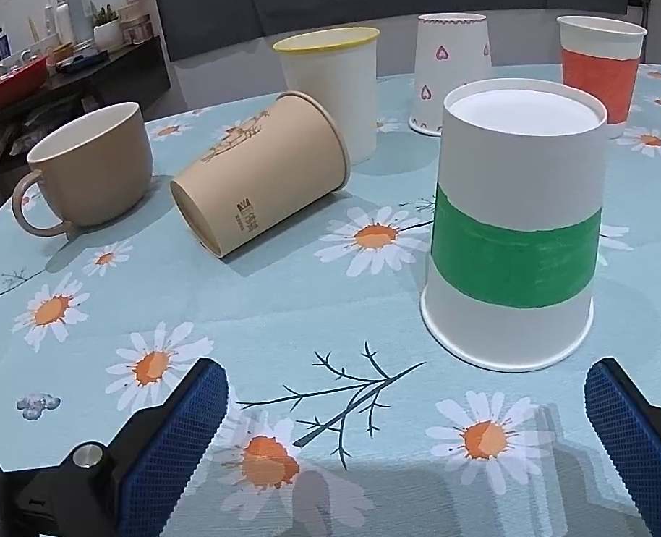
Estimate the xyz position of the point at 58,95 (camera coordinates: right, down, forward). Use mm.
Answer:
(-541, -312, 698)

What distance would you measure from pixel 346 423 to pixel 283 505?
3.8 centimetres

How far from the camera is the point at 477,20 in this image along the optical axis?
0.907 ft

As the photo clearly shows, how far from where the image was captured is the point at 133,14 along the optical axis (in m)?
0.847

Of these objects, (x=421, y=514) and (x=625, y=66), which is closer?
(x=421, y=514)

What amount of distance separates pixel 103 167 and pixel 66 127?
0.313ft

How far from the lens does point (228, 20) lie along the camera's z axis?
35.04 inches

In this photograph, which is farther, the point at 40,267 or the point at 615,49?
the point at 40,267

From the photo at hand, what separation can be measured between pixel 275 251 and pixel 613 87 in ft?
0.872

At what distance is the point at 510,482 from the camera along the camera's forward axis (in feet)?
0.399

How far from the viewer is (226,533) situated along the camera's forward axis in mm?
126

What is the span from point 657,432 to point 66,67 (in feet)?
3.530

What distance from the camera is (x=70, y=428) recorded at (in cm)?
16.6

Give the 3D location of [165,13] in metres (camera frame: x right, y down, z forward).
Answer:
(-0.412, -0.578, 0.873)

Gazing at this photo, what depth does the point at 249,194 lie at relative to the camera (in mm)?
224

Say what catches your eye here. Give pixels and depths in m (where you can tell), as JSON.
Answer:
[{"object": "yellow-rimmed white cup", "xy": [333, 85], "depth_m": 0.268}, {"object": "red-banded cup", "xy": [600, 67], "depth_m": 0.254}, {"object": "heart-print cup", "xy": [452, 71], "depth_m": 0.295}, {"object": "tan paper cup", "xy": [260, 176], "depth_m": 0.225}, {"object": "cluttered shelf", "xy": [43, 78], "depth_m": 0.755}, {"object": "green band", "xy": [517, 230]}]

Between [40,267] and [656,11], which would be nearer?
[40,267]

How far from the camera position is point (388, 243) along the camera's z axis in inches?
9.08
